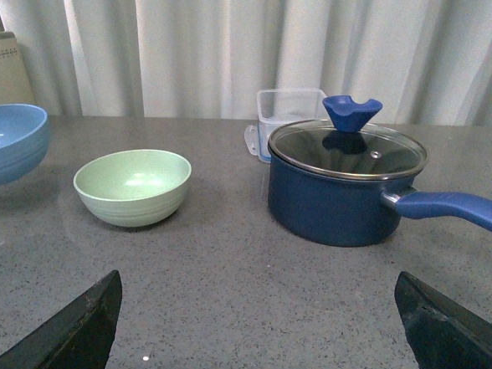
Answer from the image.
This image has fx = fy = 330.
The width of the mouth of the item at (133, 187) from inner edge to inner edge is 5.0 inches.
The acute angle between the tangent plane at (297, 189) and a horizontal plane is 84°.
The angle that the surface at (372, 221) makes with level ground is 84°.
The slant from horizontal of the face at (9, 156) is 80°.
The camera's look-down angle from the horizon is 27°.
